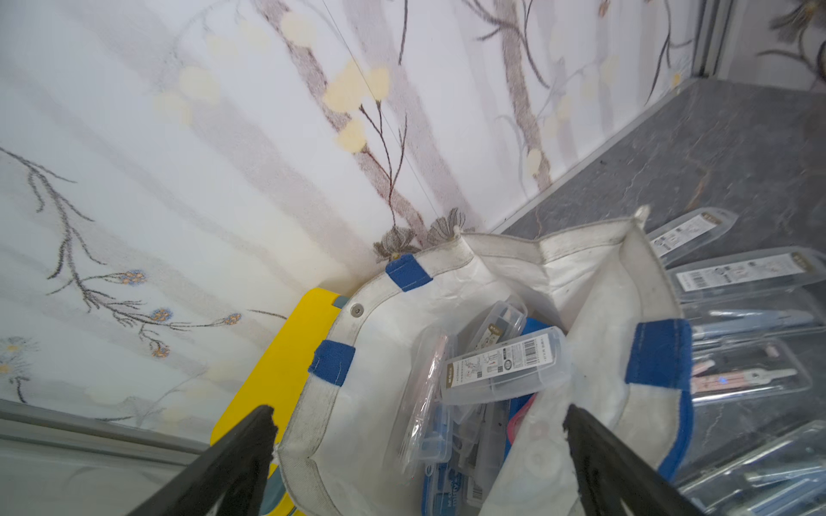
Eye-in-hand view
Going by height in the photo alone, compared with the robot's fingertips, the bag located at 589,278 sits higher.
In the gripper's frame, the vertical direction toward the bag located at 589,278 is down.
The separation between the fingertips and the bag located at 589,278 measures 20.7 cm.
